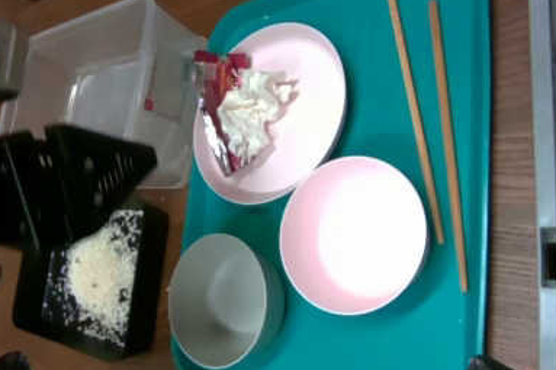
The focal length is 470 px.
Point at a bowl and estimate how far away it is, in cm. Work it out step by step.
Location: (354, 221)
Edge pixels: (280, 235), (427, 235)
Size in the image = 427 − 280 = 147 px
Actual size ≈ 11.6 cm
Depth = focal length × actual size ÷ size in the image = 470 × 11.6 ÷ 147 = 37.1 cm
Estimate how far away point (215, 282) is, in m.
0.477
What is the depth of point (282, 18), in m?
0.498
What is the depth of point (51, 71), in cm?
71.5
